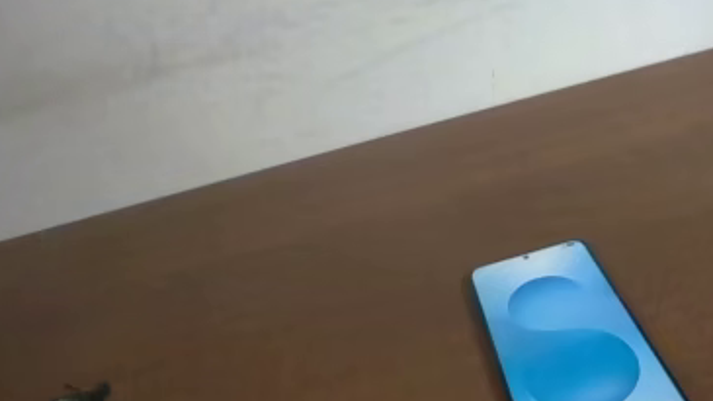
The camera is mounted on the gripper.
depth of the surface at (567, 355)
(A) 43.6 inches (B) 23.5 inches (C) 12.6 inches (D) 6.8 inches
(C) 12.6 inches
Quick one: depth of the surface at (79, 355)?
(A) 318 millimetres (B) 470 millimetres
(B) 470 millimetres
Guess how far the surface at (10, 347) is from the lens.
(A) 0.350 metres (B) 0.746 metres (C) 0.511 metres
(C) 0.511 metres
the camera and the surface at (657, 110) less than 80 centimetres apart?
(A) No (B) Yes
(B) Yes
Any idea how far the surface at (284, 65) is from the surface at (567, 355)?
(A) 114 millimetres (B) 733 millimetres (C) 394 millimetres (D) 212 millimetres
(C) 394 millimetres
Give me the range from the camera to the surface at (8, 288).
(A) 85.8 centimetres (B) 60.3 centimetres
(B) 60.3 centimetres
